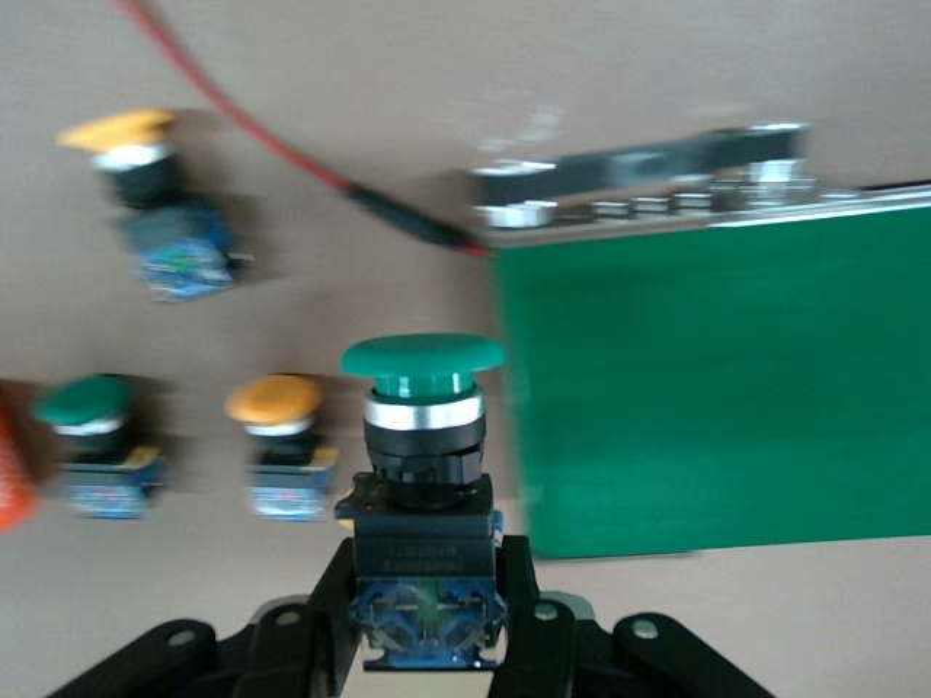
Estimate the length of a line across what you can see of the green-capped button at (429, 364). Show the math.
Physical size: about 4.0 cm
Edges: (344, 369), (502, 361)
Size in pixels = sqrt((502 - 344)^2 + (369 - 361)^2) = 158 px
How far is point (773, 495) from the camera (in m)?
0.239
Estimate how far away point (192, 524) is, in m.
0.356
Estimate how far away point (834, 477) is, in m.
0.234
